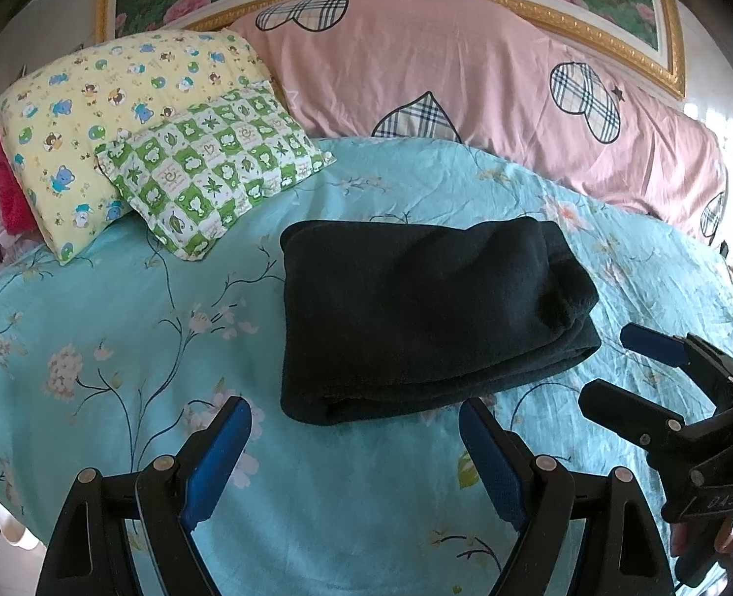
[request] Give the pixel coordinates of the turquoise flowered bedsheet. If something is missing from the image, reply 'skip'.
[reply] (115, 332)
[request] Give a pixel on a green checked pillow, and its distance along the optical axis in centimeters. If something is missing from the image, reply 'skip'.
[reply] (213, 164), 35.2 cm
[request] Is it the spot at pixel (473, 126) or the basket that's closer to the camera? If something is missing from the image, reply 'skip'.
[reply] skip
